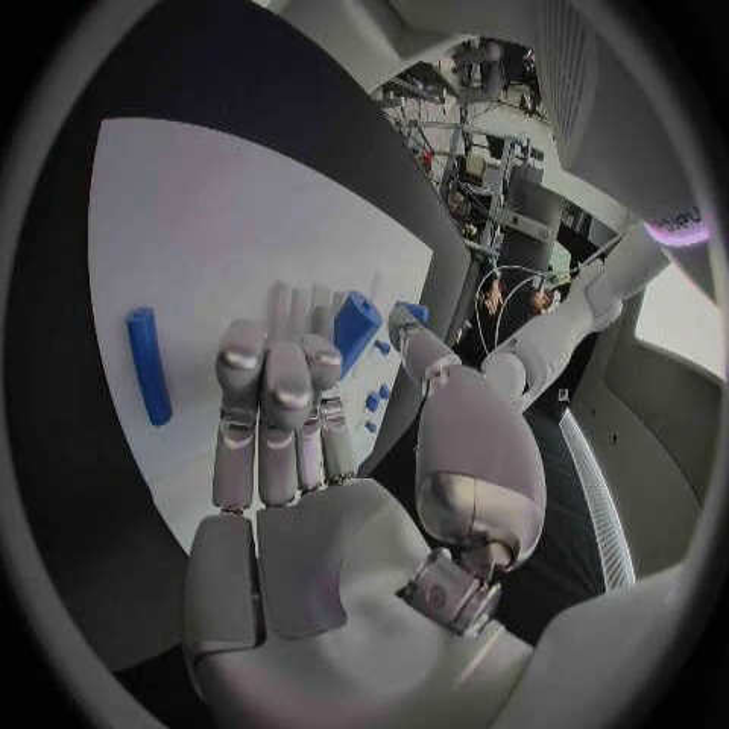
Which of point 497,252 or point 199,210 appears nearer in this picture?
point 199,210

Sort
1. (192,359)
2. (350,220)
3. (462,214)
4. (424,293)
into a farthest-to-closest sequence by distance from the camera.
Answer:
1. (462,214)
2. (424,293)
3. (350,220)
4. (192,359)

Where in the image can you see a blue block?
[354,330]

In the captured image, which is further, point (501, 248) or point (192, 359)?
point (501, 248)

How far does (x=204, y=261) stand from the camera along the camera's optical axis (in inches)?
3.40

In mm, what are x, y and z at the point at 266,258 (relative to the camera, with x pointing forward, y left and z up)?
(115, 58, 53)

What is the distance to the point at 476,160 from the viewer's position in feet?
3.089

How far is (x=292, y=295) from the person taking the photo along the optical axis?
0.142m

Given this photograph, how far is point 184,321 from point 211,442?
80 mm

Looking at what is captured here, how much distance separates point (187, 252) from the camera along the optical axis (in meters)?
0.077

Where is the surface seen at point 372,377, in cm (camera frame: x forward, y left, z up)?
(30.4, -2.1, -1.7)

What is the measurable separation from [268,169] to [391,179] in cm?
13.0

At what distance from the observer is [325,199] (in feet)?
0.424

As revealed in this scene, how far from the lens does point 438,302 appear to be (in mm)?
454

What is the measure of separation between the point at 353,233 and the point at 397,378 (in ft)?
0.964

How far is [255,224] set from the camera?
0.101 meters

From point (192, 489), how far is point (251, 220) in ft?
0.551

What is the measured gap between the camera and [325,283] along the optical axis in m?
0.163
